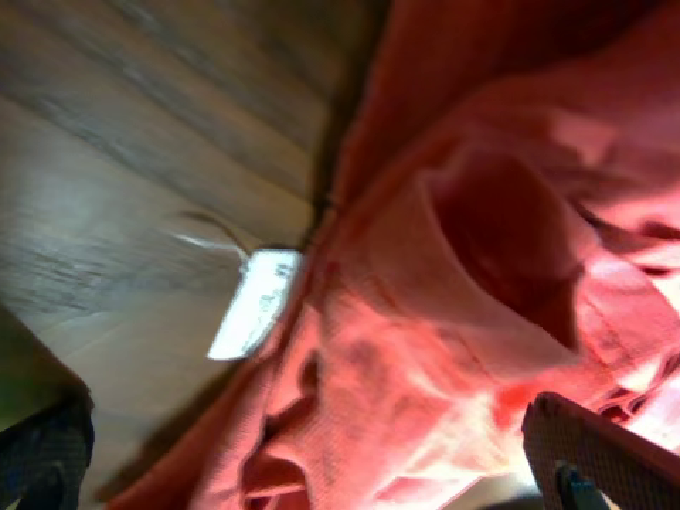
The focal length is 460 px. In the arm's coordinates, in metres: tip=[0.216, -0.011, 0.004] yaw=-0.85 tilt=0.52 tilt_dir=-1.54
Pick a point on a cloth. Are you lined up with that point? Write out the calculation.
Cloth: pixel (541, 114)
Spot straight below the gripper: (303, 418)
Error right in the image ~ 0.038 m
Error up in the image ~ 0.060 m
Image right, in the arm's axes = (cos(yaw), sin(yaw)) = (cos(-0.85), sin(-0.85)) = (0.660, -0.751)
Image up, in the arm's axes = (-sin(yaw), cos(yaw)) = (0.751, 0.660)
Move = error right * image right + error up * image up = 0.038 * (0.660, -0.751) + 0.060 * (0.751, 0.660) = (0.070, 0.011) m
Target = tip + move = (0.216, -0.011) + (0.070, 0.011) = (0.286, 0.000) m
Distance to move = sqrt(0.070**2 + 0.011**2) = 0.071 m
Lined up (within 0.02 m)? 0.071 >= 0.02, so no
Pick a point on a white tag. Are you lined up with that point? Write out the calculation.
White tag: pixel (262, 292)
Spot straight below the gripper: (303, 418)
Error right in the image ~ 0.000 m
Error up in the image ~ 0.018 m
Image right, in the arm's axes = (cos(yaw), sin(yaw)) = (cos(-0.85), sin(-0.85)) = (0.660, -0.751)
Image up, in the arm's axes = (-sin(yaw), cos(yaw)) = (0.751, 0.660)
Move = error right * image right + error up * image up = 0.000 * (0.660, -0.751) + 0.018 * (0.751, 0.660) = (0.014, 0.012) m
Target = tip + move = (0.216, -0.011) + (0.014, 0.012) = (0.230, 0.001) m
Distance to move = sqrt(0.014**2 + 0.012**2) = 0.018 m
Lined up (within 0.02 m)? 0.018 < 0.02, so yes
